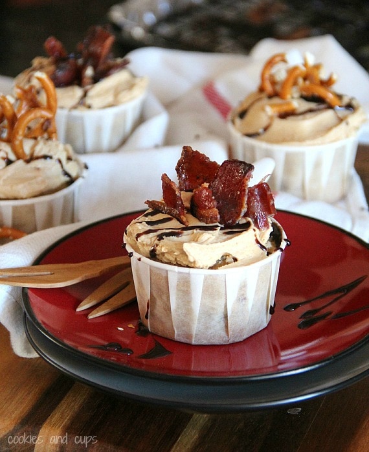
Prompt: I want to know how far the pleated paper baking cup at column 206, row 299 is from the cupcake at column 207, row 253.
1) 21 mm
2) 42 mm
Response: 1

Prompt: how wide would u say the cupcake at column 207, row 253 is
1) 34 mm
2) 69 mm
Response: 2

